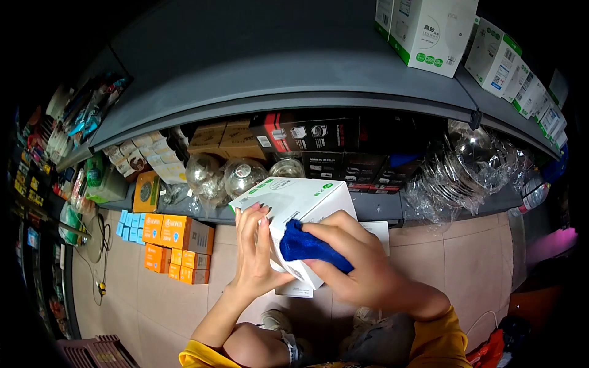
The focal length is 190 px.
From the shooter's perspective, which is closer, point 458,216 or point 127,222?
point 458,216

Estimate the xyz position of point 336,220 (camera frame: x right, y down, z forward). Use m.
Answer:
(0.037, 0.032, 0.164)

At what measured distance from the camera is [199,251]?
2.028 feet

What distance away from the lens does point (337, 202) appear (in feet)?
0.725

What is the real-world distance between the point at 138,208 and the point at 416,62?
1.040m

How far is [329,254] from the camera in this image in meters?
0.151

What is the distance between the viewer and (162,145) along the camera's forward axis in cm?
48.4

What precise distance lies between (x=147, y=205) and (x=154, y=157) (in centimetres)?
26.0

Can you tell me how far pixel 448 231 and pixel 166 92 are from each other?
105.6cm

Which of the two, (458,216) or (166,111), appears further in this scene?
(458,216)

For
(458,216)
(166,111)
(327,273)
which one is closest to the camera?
(327,273)

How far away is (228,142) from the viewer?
1.734ft

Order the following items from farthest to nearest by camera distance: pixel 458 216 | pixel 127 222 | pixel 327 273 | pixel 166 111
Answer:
1. pixel 127 222
2. pixel 458 216
3. pixel 166 111
4. pixel 327 273

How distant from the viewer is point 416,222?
0.518 m

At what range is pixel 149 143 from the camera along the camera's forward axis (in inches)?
18.60

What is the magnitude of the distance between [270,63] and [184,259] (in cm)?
68.7

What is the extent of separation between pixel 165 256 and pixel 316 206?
0.678 metres

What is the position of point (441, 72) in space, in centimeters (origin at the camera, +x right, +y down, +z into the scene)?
(25.0, -19.3, 20.7)

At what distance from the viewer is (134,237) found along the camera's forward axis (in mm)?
564

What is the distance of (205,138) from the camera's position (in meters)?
0.551

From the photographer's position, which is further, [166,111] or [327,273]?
[166,111]

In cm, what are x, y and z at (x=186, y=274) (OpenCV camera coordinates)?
(-40.3, 33.2, 55.8)

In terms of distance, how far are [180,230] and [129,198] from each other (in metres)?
0.444
